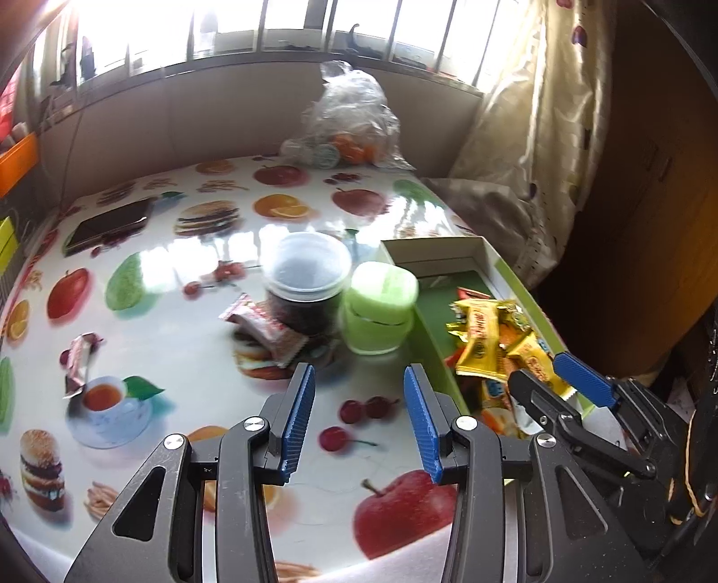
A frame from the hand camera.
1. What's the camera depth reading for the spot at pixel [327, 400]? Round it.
20 cm
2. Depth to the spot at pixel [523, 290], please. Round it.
27 cm
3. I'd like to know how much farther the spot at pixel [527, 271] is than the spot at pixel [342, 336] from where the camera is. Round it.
34 cm
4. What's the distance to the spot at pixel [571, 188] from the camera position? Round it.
47 cm
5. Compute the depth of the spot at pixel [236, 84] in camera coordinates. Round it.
37 cm
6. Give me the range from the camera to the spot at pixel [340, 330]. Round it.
24 cm
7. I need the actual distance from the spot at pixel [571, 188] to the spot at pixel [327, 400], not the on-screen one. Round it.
70 cm
